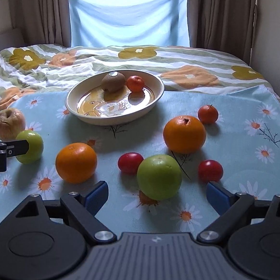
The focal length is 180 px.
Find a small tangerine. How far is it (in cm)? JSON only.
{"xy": [207, 113], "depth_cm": 30.0}
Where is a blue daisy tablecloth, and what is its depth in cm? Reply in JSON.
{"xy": [262, 138], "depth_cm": 28.8}
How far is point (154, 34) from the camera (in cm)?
142.5
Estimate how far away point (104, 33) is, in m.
1.42
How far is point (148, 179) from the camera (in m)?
0.20
